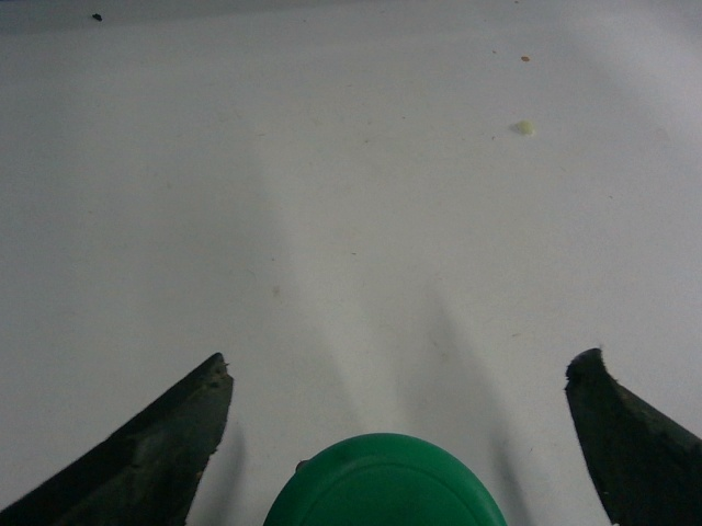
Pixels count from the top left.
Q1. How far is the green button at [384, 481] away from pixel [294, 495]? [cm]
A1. 1.6 cm

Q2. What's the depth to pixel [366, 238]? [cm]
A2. 18.0 cm

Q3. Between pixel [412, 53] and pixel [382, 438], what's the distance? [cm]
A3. 22.8 cm

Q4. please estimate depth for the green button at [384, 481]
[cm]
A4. 7.5 cm

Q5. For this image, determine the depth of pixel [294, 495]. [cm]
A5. 7.7 cm

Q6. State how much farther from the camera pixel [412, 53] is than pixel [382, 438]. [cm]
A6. 16.7 cm

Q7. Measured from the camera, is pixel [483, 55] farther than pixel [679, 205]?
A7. yes

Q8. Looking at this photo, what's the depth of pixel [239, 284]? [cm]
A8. 16.4 cm

